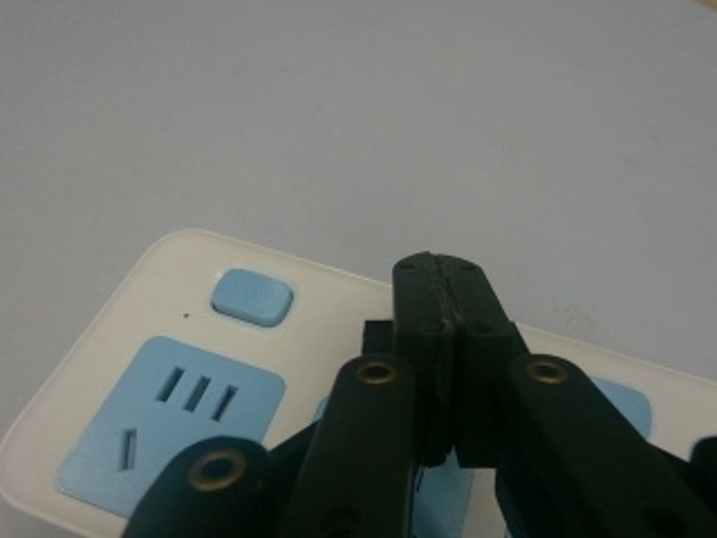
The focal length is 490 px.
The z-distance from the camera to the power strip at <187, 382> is 0.105 metres.
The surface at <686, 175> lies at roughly 0.182 metres from the camera.
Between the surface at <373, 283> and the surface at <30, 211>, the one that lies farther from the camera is the surface at <30, 211>.
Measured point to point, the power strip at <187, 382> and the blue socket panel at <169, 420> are 0.008 metres apart.
